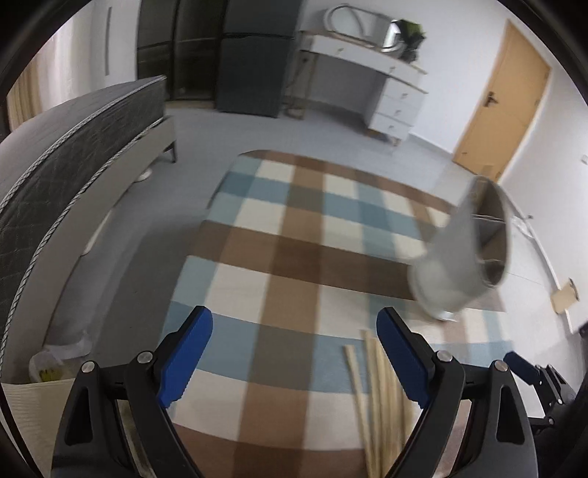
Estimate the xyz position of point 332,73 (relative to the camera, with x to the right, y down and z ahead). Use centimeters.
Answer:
(34.2, -152.5, 149.4)

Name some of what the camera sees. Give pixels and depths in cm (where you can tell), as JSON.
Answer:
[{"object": "dark cabinet", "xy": [254, 55]}, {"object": "wooden door", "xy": [504, 107]}, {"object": "holder", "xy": [467, 250], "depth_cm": 18.6}, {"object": "chopsticks", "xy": [379, 401], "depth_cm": 18.7}, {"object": "cloth", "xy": [294, 228], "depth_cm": 31.5}]

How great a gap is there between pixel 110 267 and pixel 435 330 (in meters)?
0.830

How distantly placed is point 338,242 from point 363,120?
194.3 centimetres

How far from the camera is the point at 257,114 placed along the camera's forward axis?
1413 mm

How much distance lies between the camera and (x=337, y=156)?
1223mm

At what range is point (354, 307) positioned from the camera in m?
0.255

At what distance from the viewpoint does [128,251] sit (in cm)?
59.8

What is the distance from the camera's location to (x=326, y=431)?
16.4cm

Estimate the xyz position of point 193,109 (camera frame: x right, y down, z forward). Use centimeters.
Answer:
(-76.9, -109.5, 137.8)

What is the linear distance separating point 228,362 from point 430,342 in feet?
0.807

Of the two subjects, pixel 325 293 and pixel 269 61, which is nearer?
pixel 325 293

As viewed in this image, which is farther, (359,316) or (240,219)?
(240,219)

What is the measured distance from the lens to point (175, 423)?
0.141 m

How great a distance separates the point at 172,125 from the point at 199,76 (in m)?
0.908

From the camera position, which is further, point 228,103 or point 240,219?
point 228,103

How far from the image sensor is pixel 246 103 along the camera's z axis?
1335 mm

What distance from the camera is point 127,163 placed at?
0.560 m
